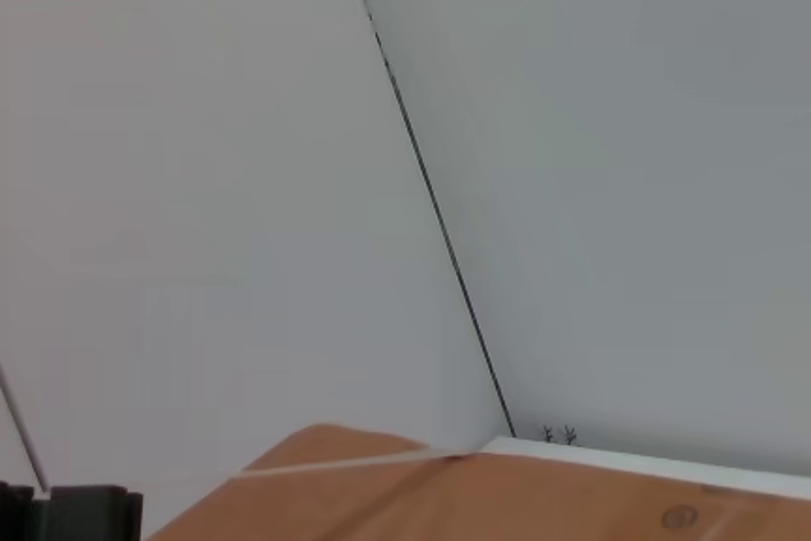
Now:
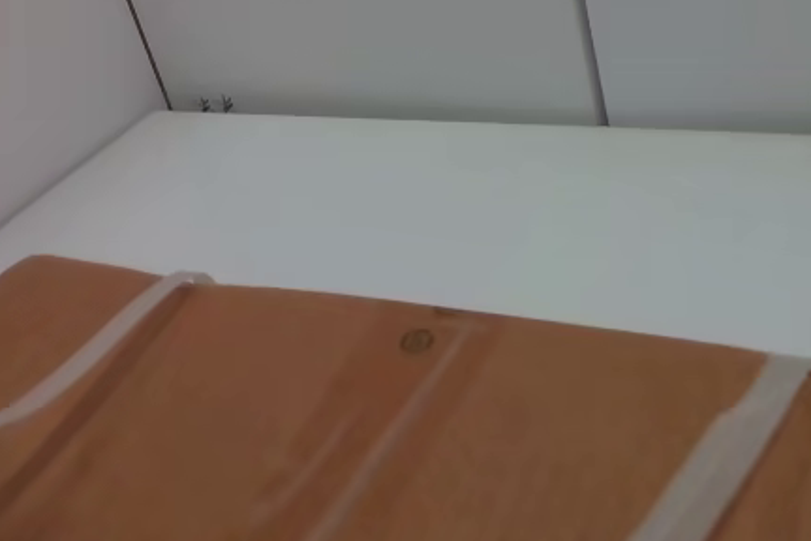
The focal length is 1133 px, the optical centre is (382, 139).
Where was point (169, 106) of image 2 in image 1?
[513, 432]
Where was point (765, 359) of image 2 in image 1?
out of view
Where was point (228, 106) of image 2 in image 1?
[570, 437]
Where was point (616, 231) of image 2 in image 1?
out of view
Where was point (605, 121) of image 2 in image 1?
out of view
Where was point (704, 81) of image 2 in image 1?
out of view
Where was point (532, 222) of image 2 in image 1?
out of view
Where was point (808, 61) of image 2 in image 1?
out of view
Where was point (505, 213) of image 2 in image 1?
out of view
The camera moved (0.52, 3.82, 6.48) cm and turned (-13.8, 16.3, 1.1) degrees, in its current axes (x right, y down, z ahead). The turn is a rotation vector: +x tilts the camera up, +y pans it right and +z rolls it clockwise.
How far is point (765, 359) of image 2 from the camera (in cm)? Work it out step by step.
In image 1: out of view, so can't triangulate
Depth: about 48.0 cm
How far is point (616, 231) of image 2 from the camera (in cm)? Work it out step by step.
In image 1: out of view, so can't triangulate
Depth: about 61.8 cm
